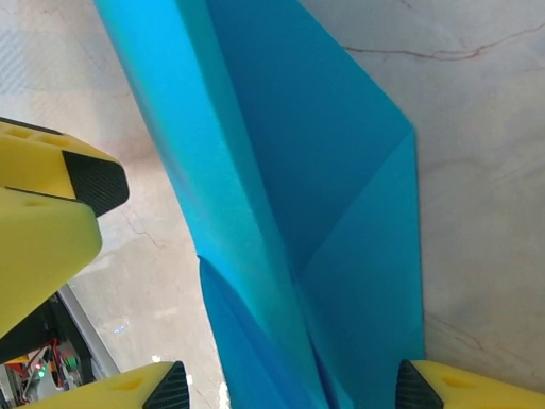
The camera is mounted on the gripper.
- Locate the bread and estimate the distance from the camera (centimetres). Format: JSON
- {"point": null, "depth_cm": null}
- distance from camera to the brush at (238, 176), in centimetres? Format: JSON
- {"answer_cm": null}
